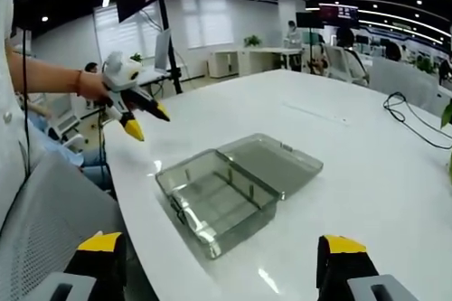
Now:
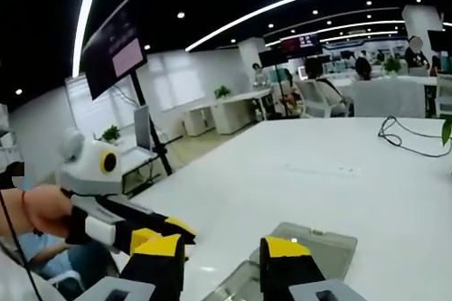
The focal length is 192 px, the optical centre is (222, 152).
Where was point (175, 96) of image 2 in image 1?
[205, 37]
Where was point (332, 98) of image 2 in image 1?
[355, 71]
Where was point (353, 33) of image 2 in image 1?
[398, 26]
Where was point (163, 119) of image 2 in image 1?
[187, 56]
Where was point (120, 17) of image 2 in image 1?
out of view
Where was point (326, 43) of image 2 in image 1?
[369, 26]
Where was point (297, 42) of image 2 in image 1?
[336, 11]
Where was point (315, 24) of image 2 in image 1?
[360, 3]
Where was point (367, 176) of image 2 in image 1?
[358, 129]
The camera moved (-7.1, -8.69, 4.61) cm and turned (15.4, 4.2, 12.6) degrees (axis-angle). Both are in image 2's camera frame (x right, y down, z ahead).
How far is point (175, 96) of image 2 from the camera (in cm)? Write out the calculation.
Same point in image 1: (205, 37)
Lens distortion: too large to triangulate
Depth: about 525.3 cm
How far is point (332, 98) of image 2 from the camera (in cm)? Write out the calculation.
Same point in image 1: (355, 71)
Lens distortion: too large to triangulate
Depth: about 166.2 cm
